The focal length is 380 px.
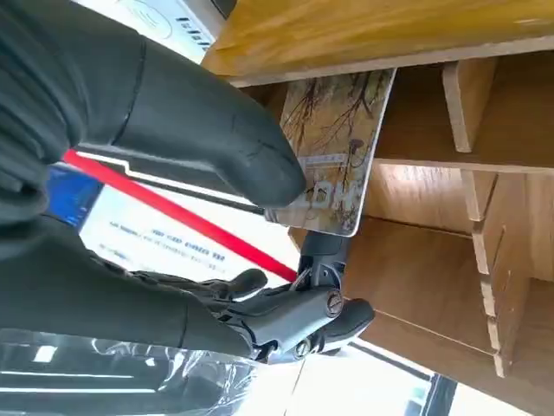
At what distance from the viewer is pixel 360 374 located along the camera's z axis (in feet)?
10.867

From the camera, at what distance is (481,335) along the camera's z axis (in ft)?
0.634

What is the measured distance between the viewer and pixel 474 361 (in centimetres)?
20.7

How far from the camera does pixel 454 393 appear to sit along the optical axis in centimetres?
284.6

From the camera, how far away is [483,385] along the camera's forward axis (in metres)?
0.200

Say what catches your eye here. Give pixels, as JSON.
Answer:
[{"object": "card", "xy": [334, 146]}]

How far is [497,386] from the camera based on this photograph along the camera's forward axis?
0.643 ft

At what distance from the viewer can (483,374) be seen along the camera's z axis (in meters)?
0.202
